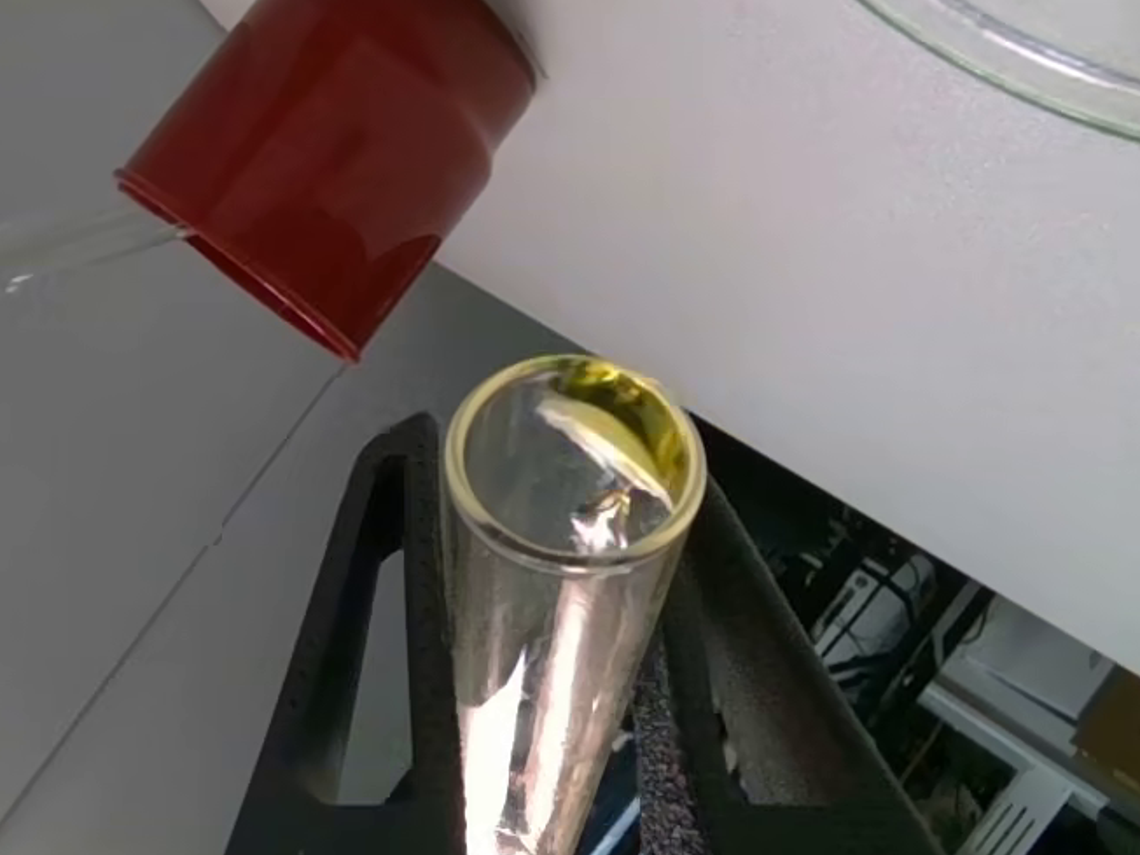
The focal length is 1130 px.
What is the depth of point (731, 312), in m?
0.368
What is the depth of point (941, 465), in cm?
36.0
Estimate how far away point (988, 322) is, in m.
0.255
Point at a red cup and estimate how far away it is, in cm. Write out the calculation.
Pixel: (317, 151)
Endpoints: (230, 35), (459, 219)
Span in pixels = √((459 - 230)² + (219 - 35)²) = 294 px
Real span ≈ 7.5 cm
Depth = focal length · real span / span in pixels = 1130 · 7.5 / 294 = 28.8 cm
